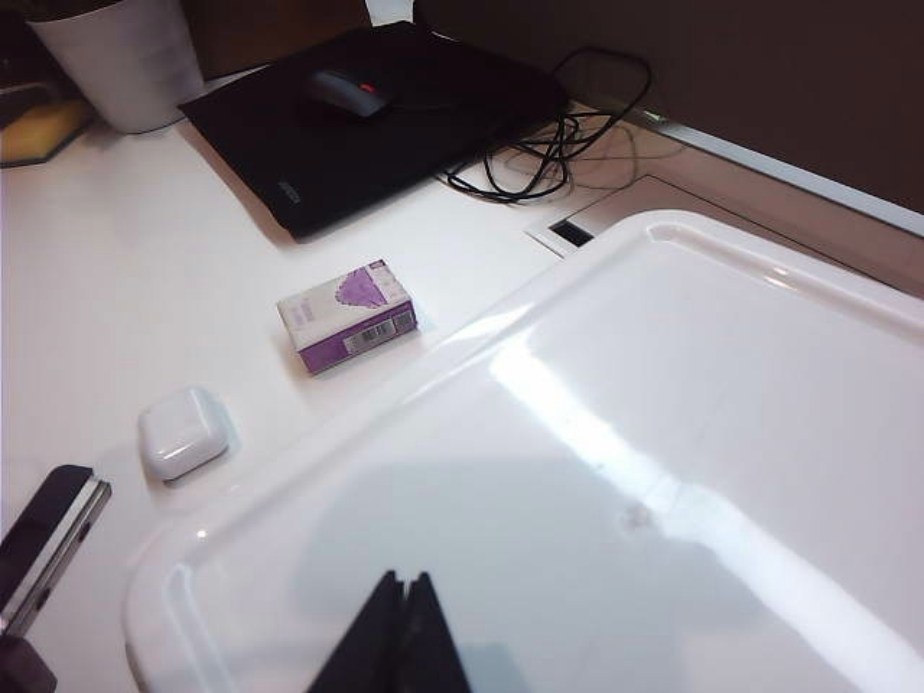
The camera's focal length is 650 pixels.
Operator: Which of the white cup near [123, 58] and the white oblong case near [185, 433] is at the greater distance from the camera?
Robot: The white cup
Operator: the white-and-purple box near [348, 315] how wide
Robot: 5.4 cm
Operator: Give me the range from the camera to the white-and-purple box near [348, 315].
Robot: 39.8 cm
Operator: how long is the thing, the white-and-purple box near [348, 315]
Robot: 7.5 cm
